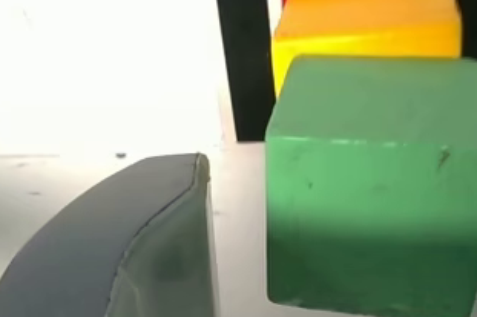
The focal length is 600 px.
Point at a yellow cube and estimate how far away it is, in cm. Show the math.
Location: (402, 16)
Edges: (272, 46), (456, 6)
Apparent size = √((456 - 272)² + (46 - 6)²) = 188 px
True size ≈ 4.2 cm
Depth = focal length · true size / apparent size = 600 · 4.2 / 188 = 13.4 cm
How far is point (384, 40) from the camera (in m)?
0.130
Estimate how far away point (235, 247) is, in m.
0.275
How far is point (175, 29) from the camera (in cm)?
22.3
